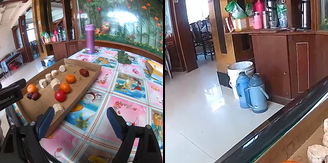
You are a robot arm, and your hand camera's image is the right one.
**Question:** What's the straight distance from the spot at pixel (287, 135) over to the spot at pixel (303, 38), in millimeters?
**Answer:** Roughly 1376 mm

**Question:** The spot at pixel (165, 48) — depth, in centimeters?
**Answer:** Roughly 341.7 cm

